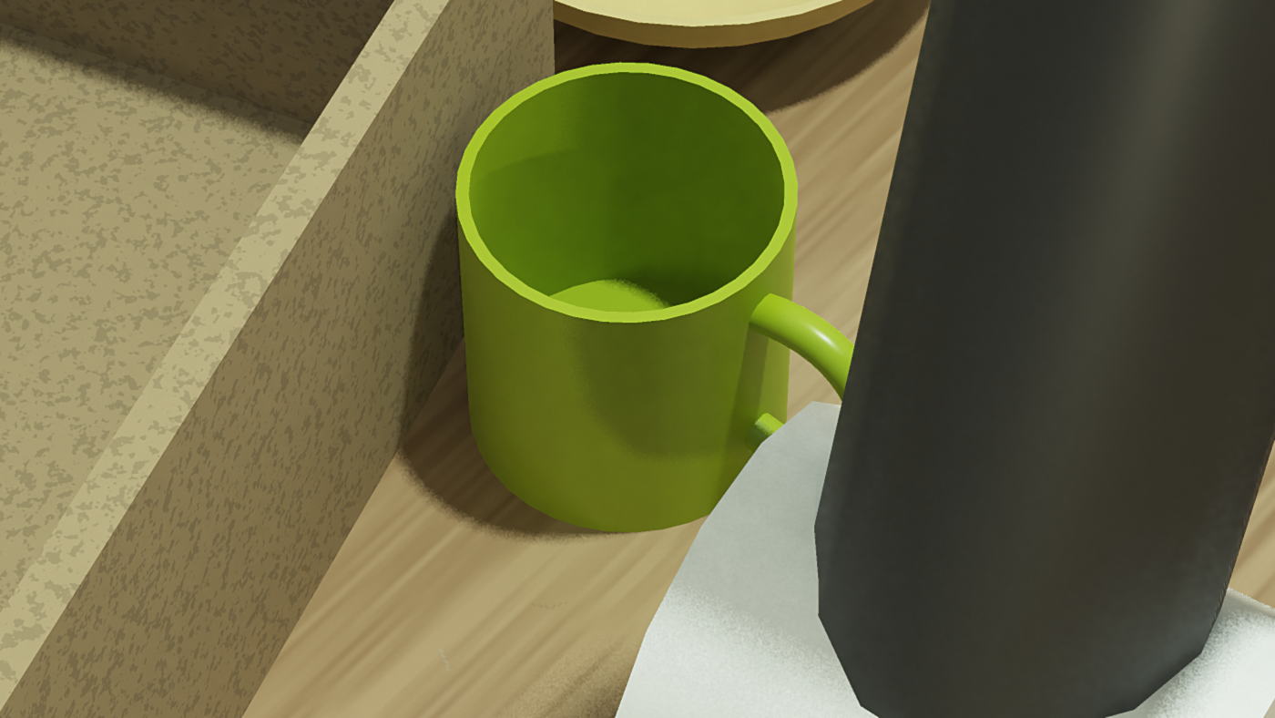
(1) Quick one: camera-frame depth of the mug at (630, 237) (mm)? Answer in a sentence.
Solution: It's about 937 mm away.
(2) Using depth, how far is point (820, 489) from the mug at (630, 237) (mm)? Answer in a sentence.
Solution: It comes to 258 mm.
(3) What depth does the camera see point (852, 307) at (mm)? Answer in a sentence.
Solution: It's roughly 949 mm from the lens.
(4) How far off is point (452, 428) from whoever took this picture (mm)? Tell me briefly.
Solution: 925 mm, roughly.
